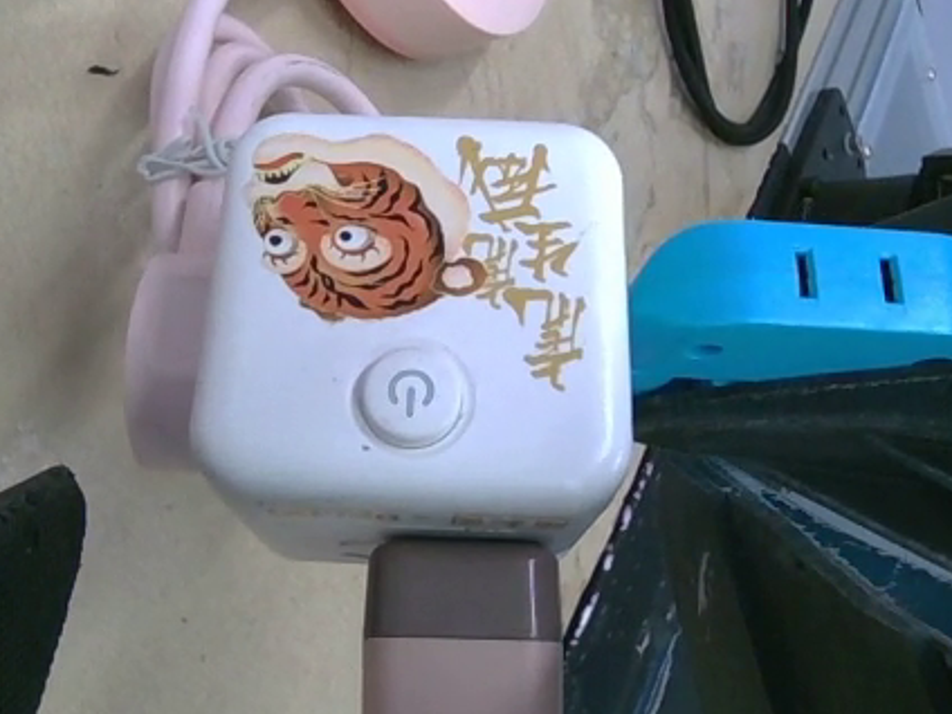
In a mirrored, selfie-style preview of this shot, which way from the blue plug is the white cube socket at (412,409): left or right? right
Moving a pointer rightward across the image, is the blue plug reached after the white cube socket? yes
